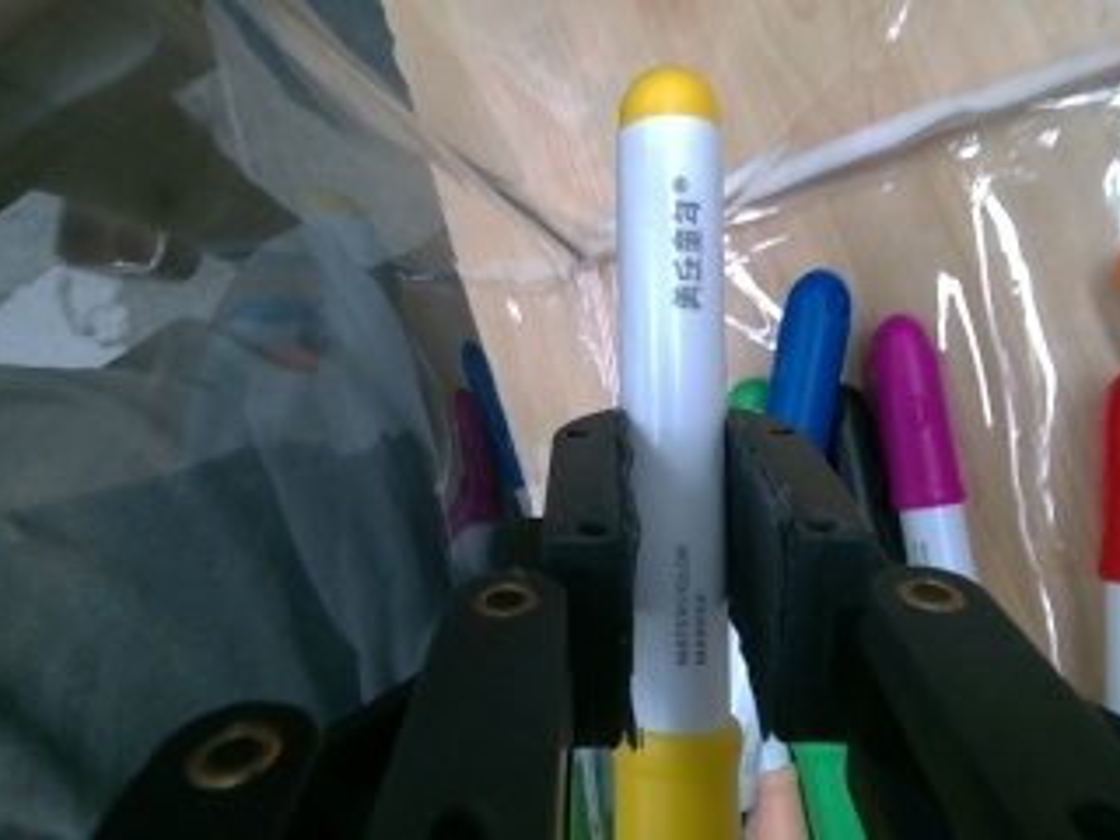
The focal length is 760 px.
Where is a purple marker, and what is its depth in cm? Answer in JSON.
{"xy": [929, 495], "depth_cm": 17.5}
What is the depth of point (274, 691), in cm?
24.5
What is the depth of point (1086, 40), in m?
0.186
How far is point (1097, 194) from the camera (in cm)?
18.3
